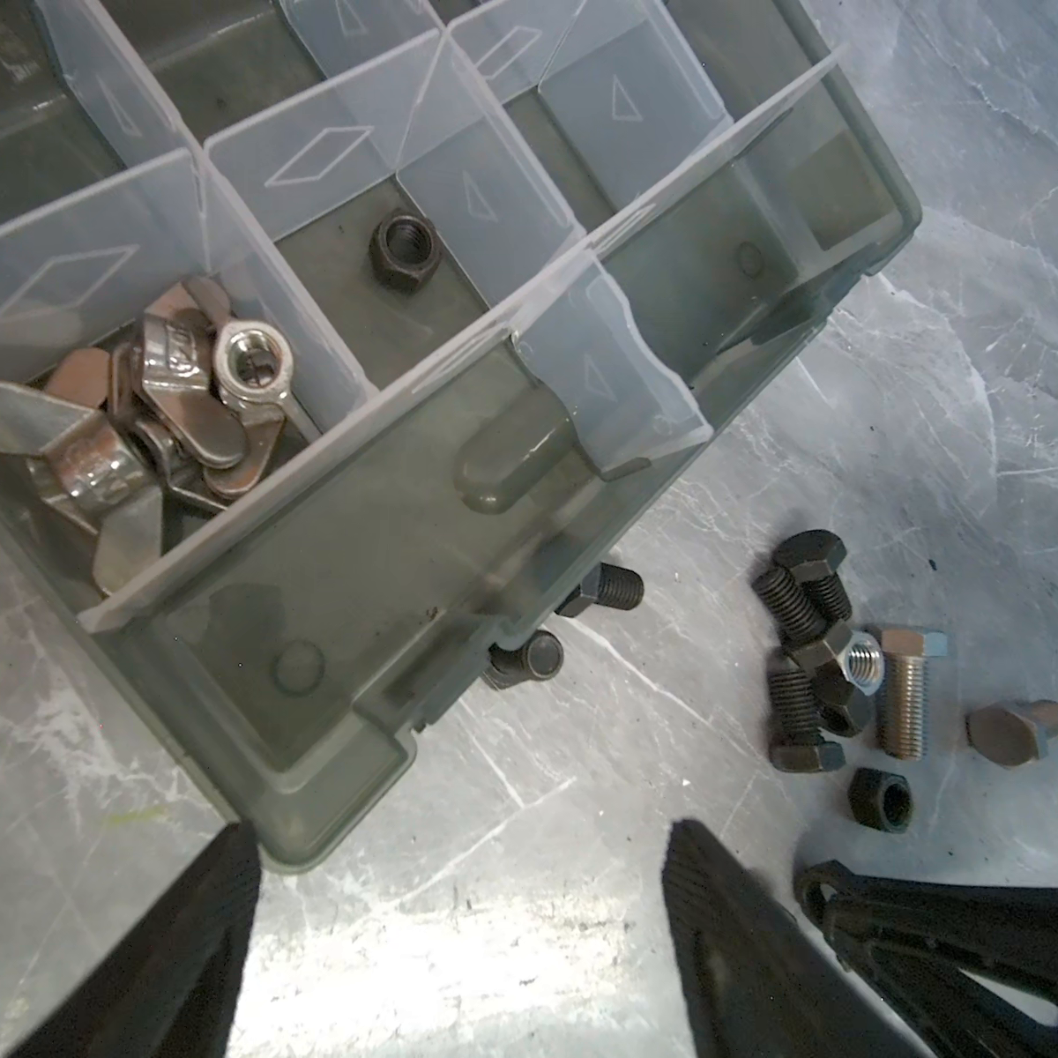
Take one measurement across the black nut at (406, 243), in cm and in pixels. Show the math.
True size ≈ 2.5 cm
Edges: (390, 288), (418, 214)
Size in the image = √((418 − 390)² + (288 − 214)²) = 79 px
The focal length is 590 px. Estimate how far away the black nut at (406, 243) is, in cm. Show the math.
Distance = focal length × true size ÷ size in the image = 590 × 2.5 ÷ 79 = 18.7 cm
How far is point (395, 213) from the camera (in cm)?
19.3
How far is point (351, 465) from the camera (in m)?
0.188
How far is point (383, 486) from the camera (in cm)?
19.0
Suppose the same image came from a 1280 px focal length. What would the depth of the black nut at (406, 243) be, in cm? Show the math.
Distance = focal length × true size ÷ size in the image = 1280 × 2.5 ÷ 79 = 40.5 cm
